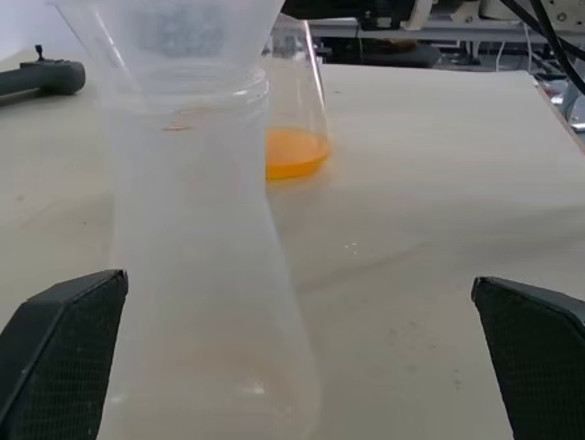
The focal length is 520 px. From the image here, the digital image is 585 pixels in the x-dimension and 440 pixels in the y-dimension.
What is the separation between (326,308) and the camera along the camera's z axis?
0.853 feet

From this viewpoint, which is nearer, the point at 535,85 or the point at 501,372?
the point at 501,372

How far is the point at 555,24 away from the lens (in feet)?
1.135

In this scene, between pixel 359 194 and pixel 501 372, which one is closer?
pixel 501 372

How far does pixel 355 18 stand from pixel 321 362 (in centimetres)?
25.1

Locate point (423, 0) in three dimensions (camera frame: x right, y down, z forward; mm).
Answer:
(80, -135, 332)

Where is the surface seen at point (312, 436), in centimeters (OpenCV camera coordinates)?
(0.7, 8.1, 18.9)

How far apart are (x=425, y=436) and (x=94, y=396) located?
5.75 inches

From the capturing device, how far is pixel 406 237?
0.328 metres

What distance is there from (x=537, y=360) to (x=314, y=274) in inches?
8.12

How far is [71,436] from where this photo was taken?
69mm

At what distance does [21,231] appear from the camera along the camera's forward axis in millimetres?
336

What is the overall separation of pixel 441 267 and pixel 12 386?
0.266 metres

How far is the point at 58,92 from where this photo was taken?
0.661 metres

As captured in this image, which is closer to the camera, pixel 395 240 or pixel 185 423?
pixel 185 423

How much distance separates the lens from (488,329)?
0.103 metres

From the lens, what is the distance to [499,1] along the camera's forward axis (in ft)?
1.122
